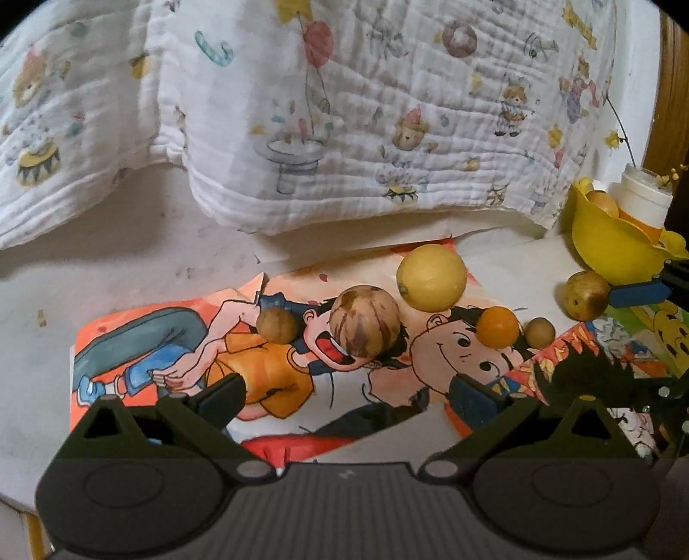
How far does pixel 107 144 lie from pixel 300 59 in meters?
0.115

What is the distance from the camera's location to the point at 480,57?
183 mm

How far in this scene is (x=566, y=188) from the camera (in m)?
0.321

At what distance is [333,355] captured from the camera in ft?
0.738

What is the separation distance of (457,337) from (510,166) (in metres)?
0.176

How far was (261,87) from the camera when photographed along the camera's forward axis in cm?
11.1

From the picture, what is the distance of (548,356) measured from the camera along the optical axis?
0.754 feet

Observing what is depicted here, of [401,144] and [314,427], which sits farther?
[401,144]

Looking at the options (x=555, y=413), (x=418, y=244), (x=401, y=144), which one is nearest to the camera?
(x=555, y=413)

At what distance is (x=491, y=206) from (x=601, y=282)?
142mm

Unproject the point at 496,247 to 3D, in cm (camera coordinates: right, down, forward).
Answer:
(18.4, -6.3, 36.1)

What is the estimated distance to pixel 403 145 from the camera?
20.4 cm

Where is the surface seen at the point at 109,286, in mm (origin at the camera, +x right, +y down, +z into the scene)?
(-186, -9, 199)

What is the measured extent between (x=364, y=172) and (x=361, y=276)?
4.36 inches

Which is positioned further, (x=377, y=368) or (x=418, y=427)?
(x=377, y=368)

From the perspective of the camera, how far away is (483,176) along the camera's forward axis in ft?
0.845

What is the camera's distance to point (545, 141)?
259 mm

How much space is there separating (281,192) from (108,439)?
0.129 m

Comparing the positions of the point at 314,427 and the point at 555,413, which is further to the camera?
the point at 314,427

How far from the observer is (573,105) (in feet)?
0.776

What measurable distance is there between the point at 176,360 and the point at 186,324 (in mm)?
36

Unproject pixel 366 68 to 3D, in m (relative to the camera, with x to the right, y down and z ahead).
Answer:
(0.011, -0.134, 0.151)

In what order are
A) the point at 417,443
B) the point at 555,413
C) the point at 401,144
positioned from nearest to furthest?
1. the point at 555,413
2. the point at 417,443
3. the point at 401,144
